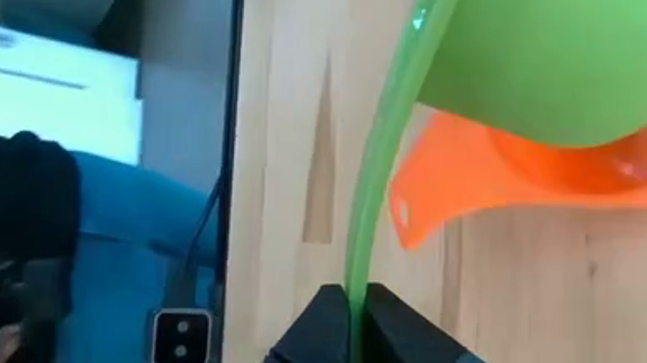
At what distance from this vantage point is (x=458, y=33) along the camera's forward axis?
0.306 ft

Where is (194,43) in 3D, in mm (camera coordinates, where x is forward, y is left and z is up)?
(2948, 704, 746)

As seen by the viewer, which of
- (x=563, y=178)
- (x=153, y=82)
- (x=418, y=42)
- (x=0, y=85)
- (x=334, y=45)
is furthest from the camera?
(x=153, y=82)

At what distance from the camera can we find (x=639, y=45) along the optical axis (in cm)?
9.4

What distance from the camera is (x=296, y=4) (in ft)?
1.251

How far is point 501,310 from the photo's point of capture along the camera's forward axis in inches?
8.50

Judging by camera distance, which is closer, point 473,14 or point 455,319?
point 473,14

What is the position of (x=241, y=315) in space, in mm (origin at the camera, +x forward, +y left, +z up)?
(390, 61, -99)

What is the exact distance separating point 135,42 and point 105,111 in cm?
87.0

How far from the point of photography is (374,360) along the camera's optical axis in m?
0.083

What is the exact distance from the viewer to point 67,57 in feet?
10.882

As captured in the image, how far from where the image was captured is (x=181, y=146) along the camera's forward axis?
2909 mm

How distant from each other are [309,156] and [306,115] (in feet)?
0.095

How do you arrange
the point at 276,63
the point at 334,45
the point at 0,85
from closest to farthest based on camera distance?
1. the point at 334,45
2. the point at 276,63
3. the point at 0,85

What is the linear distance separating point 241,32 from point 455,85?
37.4cm

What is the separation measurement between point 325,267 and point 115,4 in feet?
13.618

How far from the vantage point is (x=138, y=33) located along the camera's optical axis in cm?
389.3

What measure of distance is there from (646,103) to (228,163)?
36.2 centimetres

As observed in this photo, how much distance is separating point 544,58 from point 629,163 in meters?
0.087

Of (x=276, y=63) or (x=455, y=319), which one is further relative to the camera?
(x=276, y=63)

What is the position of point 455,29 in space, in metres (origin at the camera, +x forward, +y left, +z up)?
(0.092, -0.022, 0.025)

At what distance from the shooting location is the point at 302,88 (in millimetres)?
361

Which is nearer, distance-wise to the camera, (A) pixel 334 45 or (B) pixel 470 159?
(B) pixel 470 159
